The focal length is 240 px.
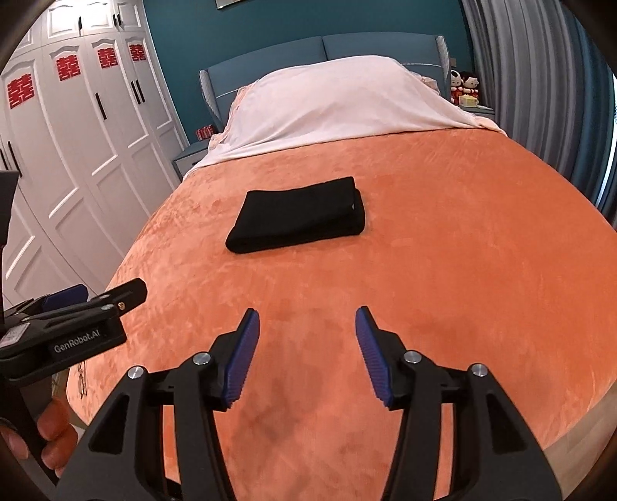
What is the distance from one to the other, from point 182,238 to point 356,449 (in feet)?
2.16

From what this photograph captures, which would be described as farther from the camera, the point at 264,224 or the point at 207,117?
the point at 207,117

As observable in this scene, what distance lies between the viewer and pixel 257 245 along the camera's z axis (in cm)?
50.5

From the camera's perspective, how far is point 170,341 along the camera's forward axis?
376 mm

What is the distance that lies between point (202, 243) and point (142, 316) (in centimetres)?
24.7

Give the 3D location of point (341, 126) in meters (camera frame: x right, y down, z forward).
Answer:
(0.142, -0.540, 0.912)

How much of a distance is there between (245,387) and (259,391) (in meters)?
0.02

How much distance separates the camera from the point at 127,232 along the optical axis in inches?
45.26

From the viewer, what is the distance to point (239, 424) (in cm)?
24.9

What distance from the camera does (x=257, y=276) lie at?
18.02 inches

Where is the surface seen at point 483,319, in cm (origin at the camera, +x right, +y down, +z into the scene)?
(26.5, 10.0, 27.9)

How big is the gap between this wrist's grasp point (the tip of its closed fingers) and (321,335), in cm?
22.5

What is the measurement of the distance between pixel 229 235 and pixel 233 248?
0.04m

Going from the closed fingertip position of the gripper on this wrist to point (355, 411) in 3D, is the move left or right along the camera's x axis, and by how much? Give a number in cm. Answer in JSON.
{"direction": "right", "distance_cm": 5.7}

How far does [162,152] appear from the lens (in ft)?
4.89

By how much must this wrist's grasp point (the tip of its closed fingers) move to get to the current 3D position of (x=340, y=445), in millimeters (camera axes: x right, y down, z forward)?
(37, 191, 83)

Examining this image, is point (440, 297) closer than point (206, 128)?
Yes

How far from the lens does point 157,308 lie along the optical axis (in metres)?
0.44

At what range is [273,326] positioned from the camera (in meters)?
0.36

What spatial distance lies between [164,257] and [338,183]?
0.51 meters

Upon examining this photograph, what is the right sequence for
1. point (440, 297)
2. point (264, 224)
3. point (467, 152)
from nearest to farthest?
point (440, 297) → point (264, 224) → point (467, 152)

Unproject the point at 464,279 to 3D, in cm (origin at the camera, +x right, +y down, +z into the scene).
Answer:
(26.5, 4.4, 34.0)

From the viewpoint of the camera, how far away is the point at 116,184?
3.443ft

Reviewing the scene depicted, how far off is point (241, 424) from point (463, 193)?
674 mm

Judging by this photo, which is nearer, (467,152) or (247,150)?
(467,152)

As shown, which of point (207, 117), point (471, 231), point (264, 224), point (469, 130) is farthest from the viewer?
point (207, 117)

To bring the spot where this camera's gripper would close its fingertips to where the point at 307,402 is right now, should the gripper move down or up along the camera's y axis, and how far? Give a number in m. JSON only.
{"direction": "down", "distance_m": 0.154}
